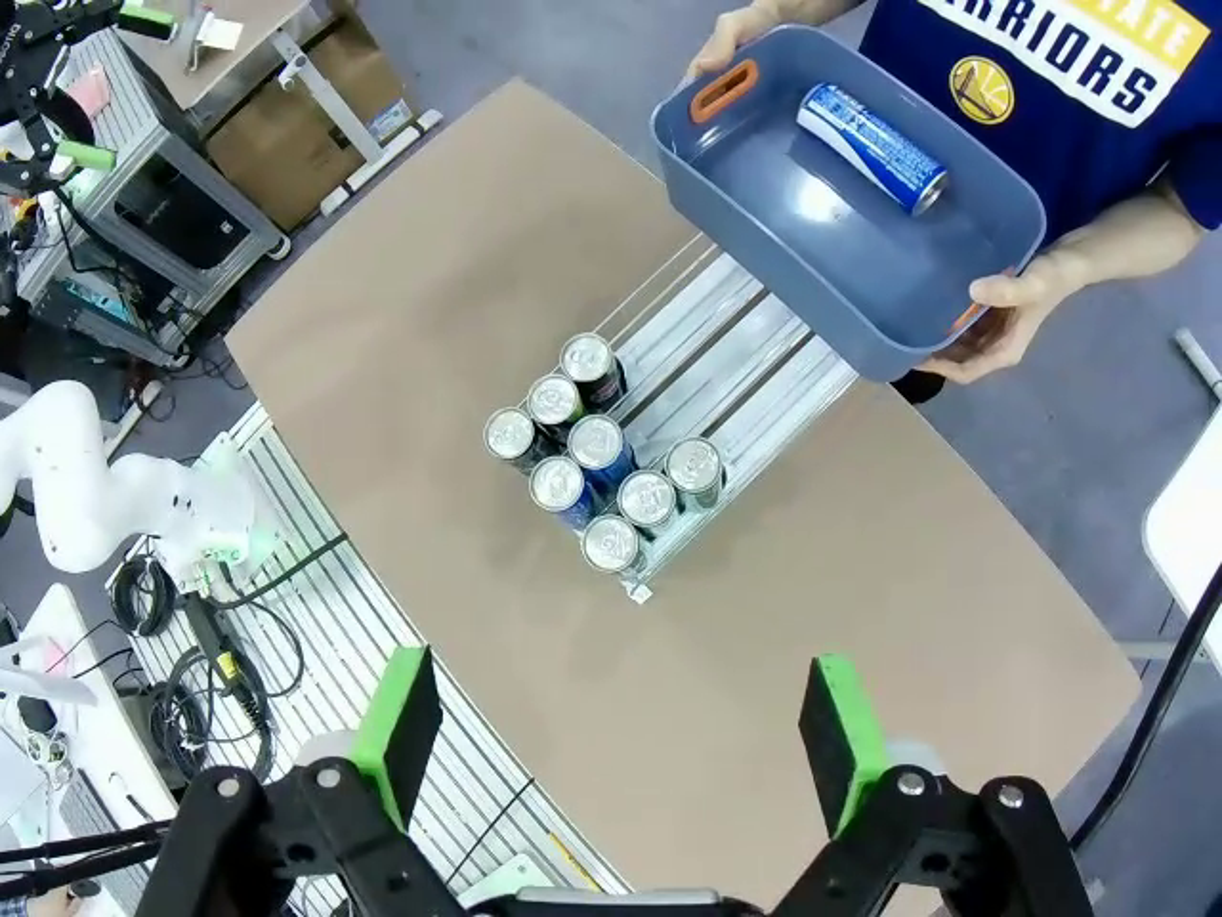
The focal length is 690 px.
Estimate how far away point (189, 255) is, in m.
1.774
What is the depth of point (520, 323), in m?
0.830
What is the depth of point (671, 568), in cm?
74.4
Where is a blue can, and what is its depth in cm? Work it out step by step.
Pixel: (600, 447)
Opposite edges: (582, 468), (623, 437)
Apparent span = √((623 − 582)² + (468 − 437)²) = 51 px
Actual span ≈ 4.7 cm
Distance from the camera = focal length × actual span ÷ apparent span = 690 × 4.7 ÷ 51 = 63.6 cm
